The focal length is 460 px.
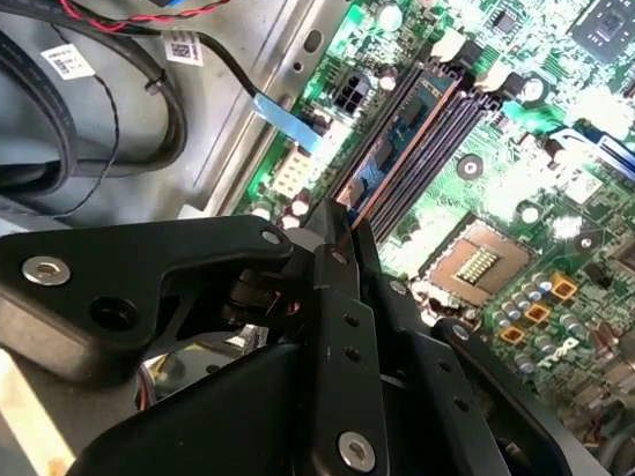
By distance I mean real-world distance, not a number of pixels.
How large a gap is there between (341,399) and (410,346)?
30mm

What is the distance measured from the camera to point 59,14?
157mm

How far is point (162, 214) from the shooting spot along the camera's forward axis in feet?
0.763

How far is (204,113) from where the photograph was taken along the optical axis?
0.677 ft

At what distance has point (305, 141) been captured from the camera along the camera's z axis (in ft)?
0.579

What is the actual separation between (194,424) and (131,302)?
0.071 feet

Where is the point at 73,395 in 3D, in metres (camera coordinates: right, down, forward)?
(-0.034, 0.022, 0.064)

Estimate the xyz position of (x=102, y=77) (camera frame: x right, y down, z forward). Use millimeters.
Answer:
(-93, -69, 197)

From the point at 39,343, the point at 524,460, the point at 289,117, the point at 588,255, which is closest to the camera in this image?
the point at 39,343

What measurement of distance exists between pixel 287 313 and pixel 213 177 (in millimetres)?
127

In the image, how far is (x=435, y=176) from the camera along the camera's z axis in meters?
0.200

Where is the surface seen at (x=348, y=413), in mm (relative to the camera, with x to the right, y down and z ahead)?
(5, 26, 68)

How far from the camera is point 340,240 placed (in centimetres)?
13.3

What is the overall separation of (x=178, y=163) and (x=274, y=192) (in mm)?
50

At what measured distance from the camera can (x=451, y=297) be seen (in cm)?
23.9

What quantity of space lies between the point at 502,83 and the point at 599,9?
0.156ft

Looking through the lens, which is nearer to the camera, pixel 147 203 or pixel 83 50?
pixel 83 50

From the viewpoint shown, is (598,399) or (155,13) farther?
(598,399)

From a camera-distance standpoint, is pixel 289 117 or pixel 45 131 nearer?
pixel 289 117

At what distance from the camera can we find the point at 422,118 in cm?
16.4

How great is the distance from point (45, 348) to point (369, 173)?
133mm

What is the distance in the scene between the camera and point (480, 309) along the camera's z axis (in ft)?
0.794

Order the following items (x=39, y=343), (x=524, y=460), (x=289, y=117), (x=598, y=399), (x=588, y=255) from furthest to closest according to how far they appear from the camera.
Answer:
(x=598, y=399)
(x=588, y=255)
(x=289, y=117)
(x=524, y=460)
(x=39, y=343)
